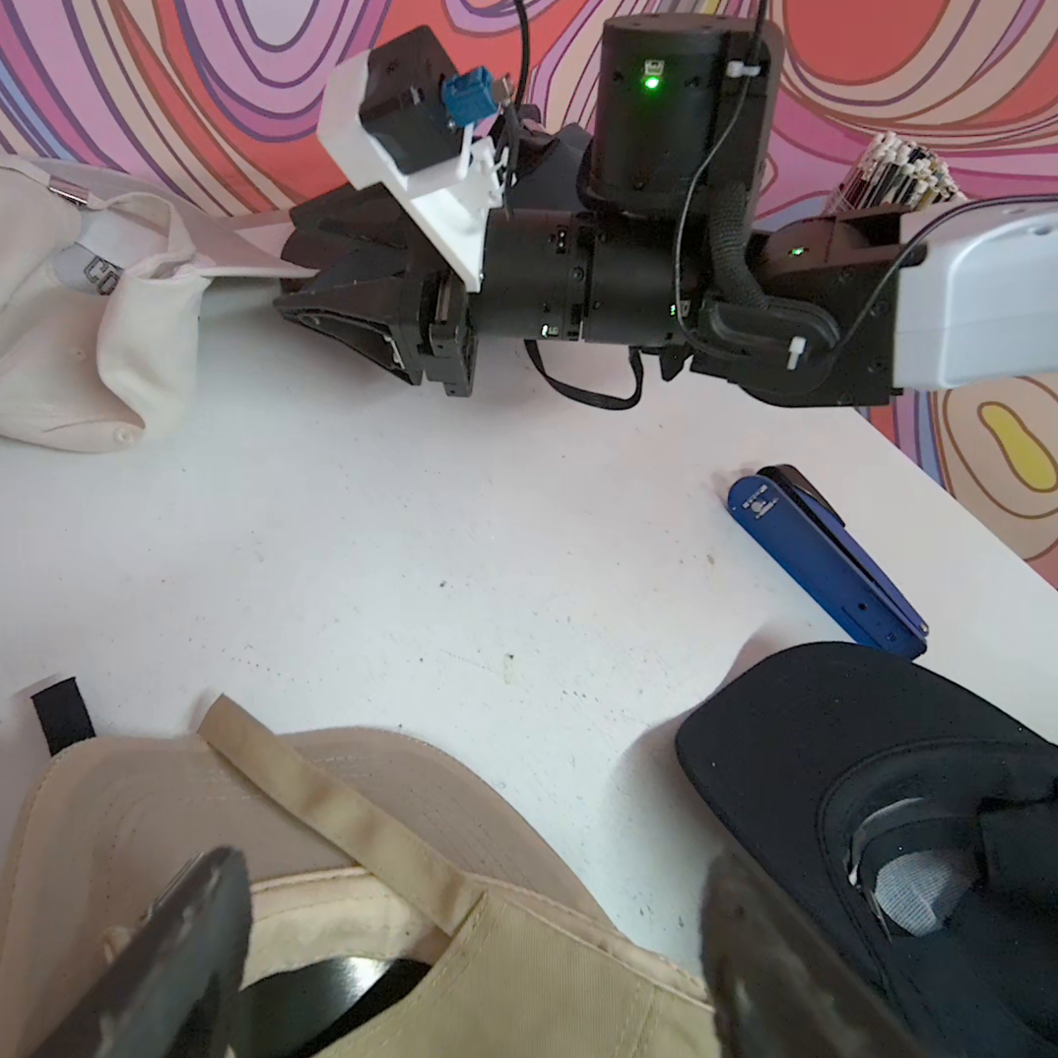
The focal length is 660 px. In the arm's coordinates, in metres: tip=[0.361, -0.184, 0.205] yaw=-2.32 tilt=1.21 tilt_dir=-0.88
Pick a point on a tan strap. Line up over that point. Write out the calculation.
Tan strap: pixel (336, 810)
Spot straight below the gripper: (291, 1021)
Error right in the picture ≈ 0.004 m
Error up in the picture ≈ 0.059 m
Picture right, in the arm's axes = (cos(yaw), sin(yaw)) = (cos(-2.32), sin(-2.32)) = (-0.681, -0.732)
Picture up, in the arm's axes = (-sin(yaw), cos(yaw)) = (0.732, -0.681)
Move = error right · picture right + error up · picture up = 0.004 · (-0.681, -0.732) + 0.059 · (0.732, -0.681) = (0.040, -0.043) m
New position = tip + move = (0.361, -0.184) + (0.040, -0.043) = (0.401, -0.227) m
Distance to move = √(0.040² + (-0.043)²) = 0.059 m
Lined up before the move (within 0.02 m)? 0.059 ≥ 0.02, so no
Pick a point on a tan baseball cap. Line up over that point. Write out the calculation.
Tan baseball cap: pixel (520, 995)
Spot straight below the gripper: (291, 1021)
Error right in the picture ≈ 0.067 m
Error up in the picture ≈ 0.006 m
Picture right, in the arm's axes = (cos(yaw), sin(yaw)) = (cos(-2.32), sin(-2.32)) = (-0.681, -0.732)
Picture up, in the arm's axes = (-sin(yaw), cos(yaw)) = (0.732, -0.681)
Move = error right · picture right + error up · picture up = 0.067 · (-0.681, -0.732) + 0.006 · (0.732, -0.681) = (-0.041, -0.053) m
New position = tip + move = (0.361, -0.184) + (-0.041, -0.053) = (0.320, -0.237) m
Distance to move = √((-0.041)² + (-0.053)²) = 0.067 m
Lined up before the move (within 0.02 m)? 0.067 ≥ 0.02, so no
